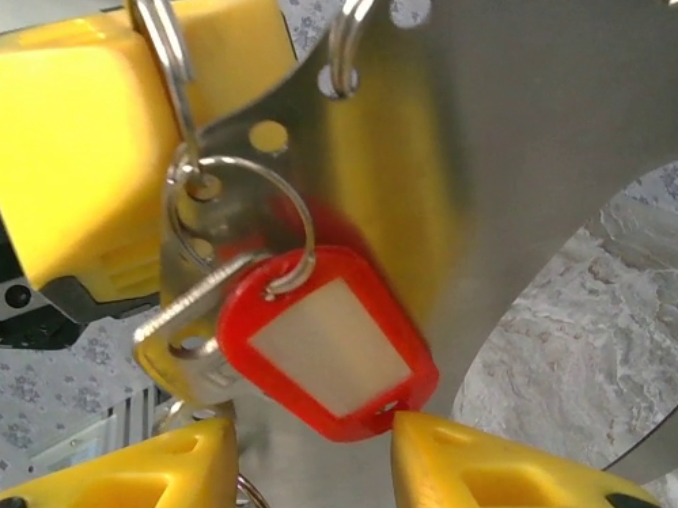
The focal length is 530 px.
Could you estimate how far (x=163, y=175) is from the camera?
61 millimetres

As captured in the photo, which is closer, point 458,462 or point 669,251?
point 458,462

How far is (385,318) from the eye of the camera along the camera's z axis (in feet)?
0.26

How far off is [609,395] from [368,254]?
0.53 metres

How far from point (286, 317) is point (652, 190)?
0.78 metres

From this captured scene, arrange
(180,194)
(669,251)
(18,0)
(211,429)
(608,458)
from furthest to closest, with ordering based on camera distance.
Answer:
(669,251) > (608,458) > (18,0) > (211,429) > (180,194)

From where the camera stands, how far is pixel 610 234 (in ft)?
2.30

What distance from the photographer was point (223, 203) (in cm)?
6.5

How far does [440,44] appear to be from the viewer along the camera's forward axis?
0.06 meters

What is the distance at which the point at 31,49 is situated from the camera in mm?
61

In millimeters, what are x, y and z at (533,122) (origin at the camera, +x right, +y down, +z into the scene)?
(25, -17, 71)

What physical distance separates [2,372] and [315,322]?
0.81 m

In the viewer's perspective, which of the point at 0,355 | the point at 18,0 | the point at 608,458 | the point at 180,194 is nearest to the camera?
the point at 180,194

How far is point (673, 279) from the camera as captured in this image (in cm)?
60.3

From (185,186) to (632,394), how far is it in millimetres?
552

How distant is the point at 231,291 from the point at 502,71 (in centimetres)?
4.4

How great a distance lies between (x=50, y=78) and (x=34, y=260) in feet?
0.08

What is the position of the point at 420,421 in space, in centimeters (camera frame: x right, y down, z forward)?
(1.3, 2.7, 8.7)

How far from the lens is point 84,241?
0.07 meters

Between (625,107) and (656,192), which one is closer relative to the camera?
(625,107)

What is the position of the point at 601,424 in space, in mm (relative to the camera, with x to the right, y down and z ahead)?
(238, 155, 498)

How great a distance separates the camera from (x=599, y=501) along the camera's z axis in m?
0.07
